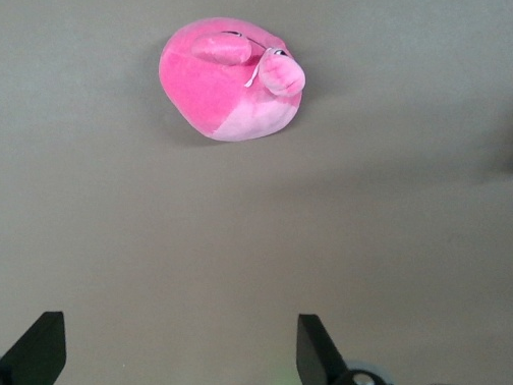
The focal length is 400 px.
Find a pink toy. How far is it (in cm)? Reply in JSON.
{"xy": [231, 75], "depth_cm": 43.2}
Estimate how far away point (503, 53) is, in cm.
56.2
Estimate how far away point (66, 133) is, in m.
0.608
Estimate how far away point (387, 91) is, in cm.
57.7
